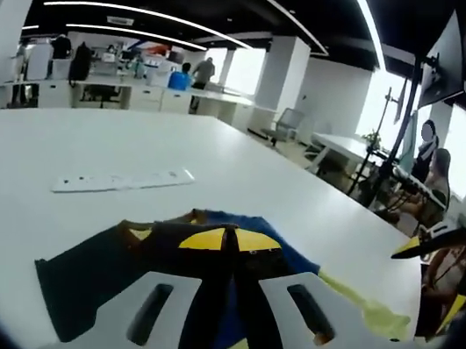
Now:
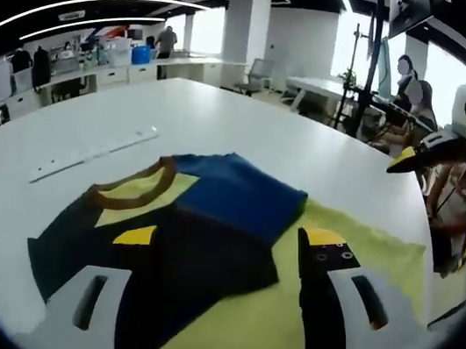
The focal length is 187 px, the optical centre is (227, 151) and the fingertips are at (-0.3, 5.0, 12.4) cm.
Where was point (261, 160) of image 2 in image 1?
[284, 228]
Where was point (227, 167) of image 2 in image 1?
[254, 230]
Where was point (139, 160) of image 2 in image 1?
[171, 205]
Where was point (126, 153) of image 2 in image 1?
[158, 194]
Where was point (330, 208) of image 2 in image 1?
[337, 281]
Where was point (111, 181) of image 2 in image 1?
[143, 222]
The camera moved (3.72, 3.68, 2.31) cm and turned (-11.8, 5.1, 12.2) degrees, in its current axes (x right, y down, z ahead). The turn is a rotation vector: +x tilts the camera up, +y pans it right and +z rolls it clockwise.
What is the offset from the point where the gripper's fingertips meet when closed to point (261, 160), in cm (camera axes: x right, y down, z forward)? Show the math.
In image 1: (284, 228)
Lens distortion: too large to triangulate
Estimated depth ≈ 32.2 cm
Right of the camera ≈ 6.0 cm
Down from the camera ≈ 1.7 cm
Offset = (right, down, depth) − fingertips = (6.0, 1.7, 32.2) − (-0.3, 5.0, 12.4) = (6.3, -3.3, 19.8) cm
Between the fingers? no
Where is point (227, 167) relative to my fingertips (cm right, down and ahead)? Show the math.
In image 1: (254, 230)
Lens distortion: too large to triangulate
Estimated depth ≈ 28.9 cm
Right of the camera = (x − centre x) × depth / focal length = (227 − 227) × 28.9 / 187 = 0.0 cm
Down from the camera = (y − centre y) × depth / focal length = (167 − 151) × 28.9 / 187 = 2.5 cm
Offset = (right, down, depth) − fingertips = (0.0, 2.5, 28.9) − (-0.3, 5.0, 12.4) = (0.3, -2.5, 16.5) cm
Between the fingers? no
